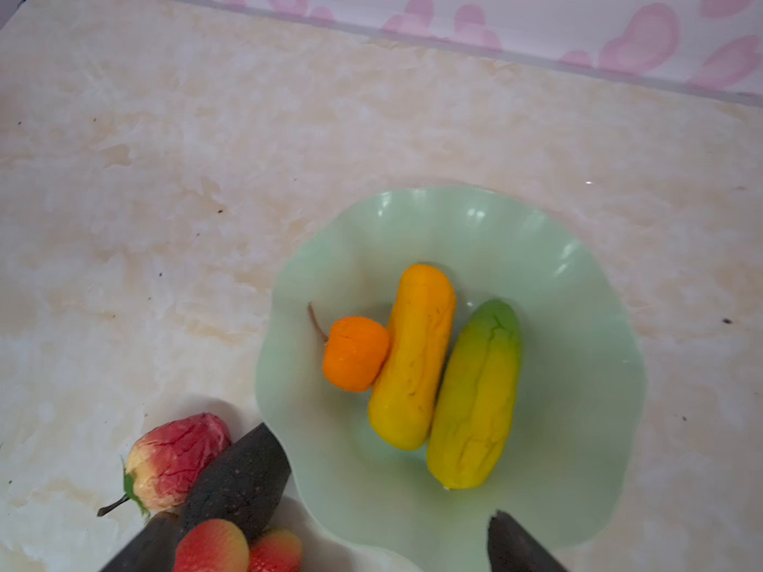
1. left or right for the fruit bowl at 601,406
Right.
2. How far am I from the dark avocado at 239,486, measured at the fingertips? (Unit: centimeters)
Around 13.8 cm.
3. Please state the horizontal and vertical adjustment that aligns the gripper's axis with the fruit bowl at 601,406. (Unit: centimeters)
16.0 cm right, 4.7 cm down.
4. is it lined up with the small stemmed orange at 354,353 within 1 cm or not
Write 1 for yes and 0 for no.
0
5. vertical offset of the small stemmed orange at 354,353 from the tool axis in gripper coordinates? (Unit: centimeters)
3.0 cm down.
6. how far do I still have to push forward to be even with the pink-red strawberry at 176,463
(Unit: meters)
Around 0.110 m.
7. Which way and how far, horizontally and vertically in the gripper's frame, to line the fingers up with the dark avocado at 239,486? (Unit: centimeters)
5.0 cm left, 8.9 cm down.
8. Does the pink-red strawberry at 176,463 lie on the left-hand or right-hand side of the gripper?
Left.
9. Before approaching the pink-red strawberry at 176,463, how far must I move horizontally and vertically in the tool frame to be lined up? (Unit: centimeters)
9.3 cm left, 8.9 cm down.
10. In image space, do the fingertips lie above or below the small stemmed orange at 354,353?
Below.
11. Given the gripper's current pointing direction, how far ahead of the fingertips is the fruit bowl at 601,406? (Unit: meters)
Around 0.106 m.
